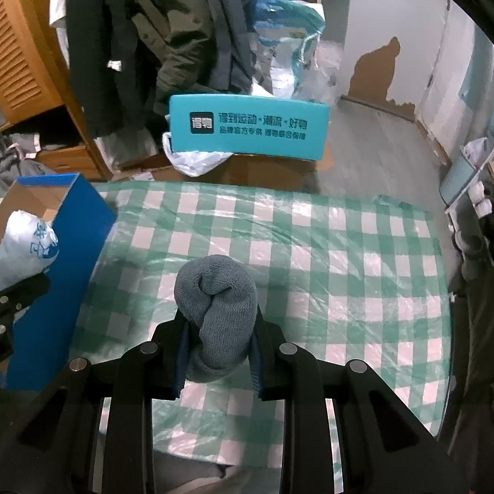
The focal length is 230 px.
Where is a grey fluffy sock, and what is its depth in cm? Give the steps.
Pixel: (214, 290)
Edges: (190, 321), (256, 311)
Size in the image = √((256 − 190)² + (321 − 311)²) = 67 px
True size ≈ 2.8 cm
Depth = focal length × true size ÷ size in the image = 230 × 2.8 ÷ 67 = 9.6 cm
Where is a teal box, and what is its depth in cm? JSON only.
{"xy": [244, 124], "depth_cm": 43.9}
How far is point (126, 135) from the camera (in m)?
0.720
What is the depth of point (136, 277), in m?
0.320
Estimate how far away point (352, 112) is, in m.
1.100
